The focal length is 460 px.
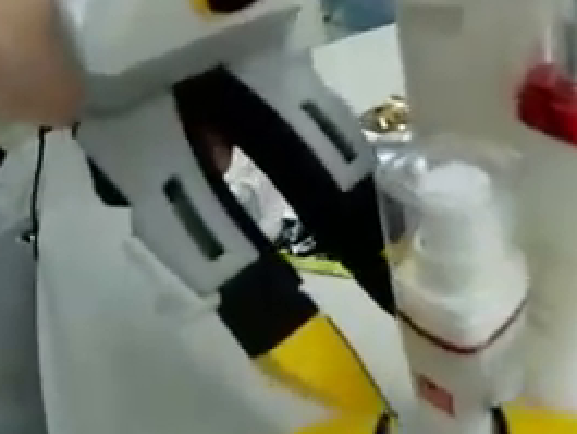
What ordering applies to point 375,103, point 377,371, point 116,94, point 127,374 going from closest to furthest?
point 116,94, point 377,371, point 127,374, point 375,103

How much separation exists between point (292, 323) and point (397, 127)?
11.26 inches

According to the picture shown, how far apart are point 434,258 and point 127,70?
9.0 centimetres

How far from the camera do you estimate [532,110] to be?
0.320 feet

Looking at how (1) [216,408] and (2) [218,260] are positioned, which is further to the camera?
(1) [216,408]

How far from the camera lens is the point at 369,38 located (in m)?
0.658

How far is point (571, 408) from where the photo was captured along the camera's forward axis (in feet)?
0.465

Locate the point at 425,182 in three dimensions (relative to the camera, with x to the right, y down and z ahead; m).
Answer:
(0.029, -0.007, 0.092)

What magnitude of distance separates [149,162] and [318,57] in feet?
1.775

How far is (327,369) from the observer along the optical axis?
124 millimetres

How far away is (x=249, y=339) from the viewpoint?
0.403 feet

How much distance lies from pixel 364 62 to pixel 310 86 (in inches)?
17.13

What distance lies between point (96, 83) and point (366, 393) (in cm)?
11.4

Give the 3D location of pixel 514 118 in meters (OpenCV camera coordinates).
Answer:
(0.058, -0.026, 0.106)

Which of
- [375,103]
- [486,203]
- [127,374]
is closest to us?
[486,203]

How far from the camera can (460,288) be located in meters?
0.095

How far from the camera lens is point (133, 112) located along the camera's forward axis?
129 mm

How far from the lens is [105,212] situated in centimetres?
39.7

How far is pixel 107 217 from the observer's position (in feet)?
1.280

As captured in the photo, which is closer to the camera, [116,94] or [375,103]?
[116,94]

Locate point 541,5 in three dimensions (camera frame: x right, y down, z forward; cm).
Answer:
(6.1, -5.5, 9.4)

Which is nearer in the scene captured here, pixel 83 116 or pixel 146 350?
pixel 83 116

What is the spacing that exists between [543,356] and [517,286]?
52 mm
